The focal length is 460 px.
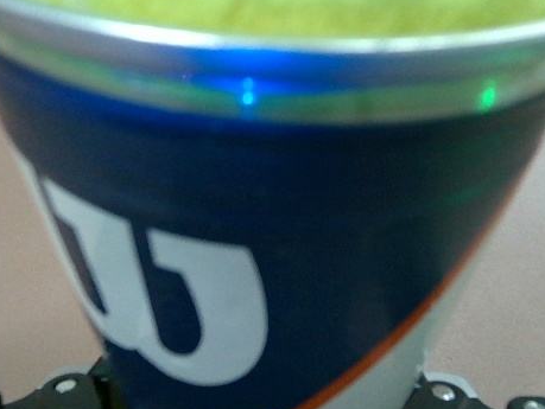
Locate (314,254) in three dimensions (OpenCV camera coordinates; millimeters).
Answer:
(8, 9, 84)

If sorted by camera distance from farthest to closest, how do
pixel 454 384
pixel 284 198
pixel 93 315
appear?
pixel 93 315 > pixel 454 384 > pixel 284 198

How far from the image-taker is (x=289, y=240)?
0.270ft

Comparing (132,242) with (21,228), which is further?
(21,228)

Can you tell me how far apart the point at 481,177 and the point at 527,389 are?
0.403 feet

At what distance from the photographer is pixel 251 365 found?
88 millimetres

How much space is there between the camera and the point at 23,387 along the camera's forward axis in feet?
0.693

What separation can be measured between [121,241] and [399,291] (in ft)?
0.308

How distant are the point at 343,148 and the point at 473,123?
105 millimetres

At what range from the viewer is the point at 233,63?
0.112m

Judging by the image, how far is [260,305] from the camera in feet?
0.272

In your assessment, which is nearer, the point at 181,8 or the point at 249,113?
the point at 249,113

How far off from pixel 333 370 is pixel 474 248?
0.155m

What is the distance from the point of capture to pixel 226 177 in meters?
0.084

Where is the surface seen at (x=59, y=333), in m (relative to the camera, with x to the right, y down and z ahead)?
(-0.102, 0.062, 0.229)

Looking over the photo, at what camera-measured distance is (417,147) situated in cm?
13.4

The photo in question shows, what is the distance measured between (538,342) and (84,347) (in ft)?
0.784

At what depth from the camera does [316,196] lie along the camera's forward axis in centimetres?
8.5

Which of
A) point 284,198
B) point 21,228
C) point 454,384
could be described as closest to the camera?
point 284,198

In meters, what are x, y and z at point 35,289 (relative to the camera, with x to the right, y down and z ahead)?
(-0.121, 0.043, 0.242)

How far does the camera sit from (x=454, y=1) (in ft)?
0.595

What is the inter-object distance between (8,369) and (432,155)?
205mm
